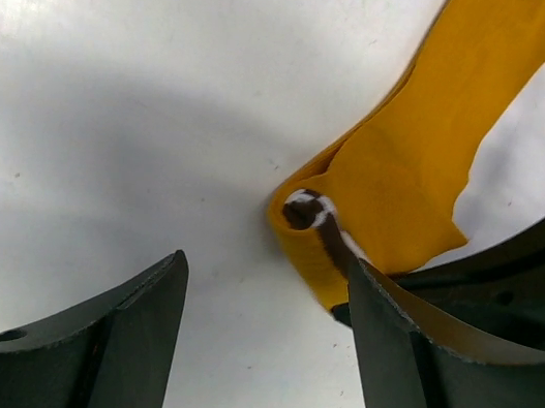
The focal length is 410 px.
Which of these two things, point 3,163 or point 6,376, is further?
point 3,163

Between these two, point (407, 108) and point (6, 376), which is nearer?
point (6, 376)

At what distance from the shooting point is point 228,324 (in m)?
0.199

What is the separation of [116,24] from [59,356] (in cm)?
11.2

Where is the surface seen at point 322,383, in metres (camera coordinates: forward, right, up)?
(0.246, 0.031, -0.112)

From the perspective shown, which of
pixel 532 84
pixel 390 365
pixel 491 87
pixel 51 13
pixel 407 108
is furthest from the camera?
pixel 532 84

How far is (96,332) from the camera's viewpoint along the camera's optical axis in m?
0.080

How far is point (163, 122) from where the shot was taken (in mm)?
154

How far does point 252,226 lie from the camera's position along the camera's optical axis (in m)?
0.187

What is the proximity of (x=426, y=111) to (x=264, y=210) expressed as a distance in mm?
102

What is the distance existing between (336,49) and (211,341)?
0.149 metres

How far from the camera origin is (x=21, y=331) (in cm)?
7.9

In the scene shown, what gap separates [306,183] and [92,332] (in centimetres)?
12.4

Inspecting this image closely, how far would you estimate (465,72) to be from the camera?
216 millimetres

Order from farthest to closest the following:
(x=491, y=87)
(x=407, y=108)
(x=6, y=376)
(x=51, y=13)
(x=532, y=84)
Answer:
(x=532, y=84) → (x=491, y=87) → (x=407, y=108) → (x=51, y=13) → (x=6, y=376)

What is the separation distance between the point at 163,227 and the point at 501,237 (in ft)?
0.798

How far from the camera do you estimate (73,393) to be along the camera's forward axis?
71 millimetres

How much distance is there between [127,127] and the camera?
0.149 metres

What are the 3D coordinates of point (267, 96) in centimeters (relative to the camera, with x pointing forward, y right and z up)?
(17.0, -0.2, 4.5)

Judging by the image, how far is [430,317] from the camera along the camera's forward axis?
8.8 centimetres

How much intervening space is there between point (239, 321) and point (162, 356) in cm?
8.3

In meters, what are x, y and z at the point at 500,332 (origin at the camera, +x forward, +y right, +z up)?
(0.176, 0.102, -0.058)
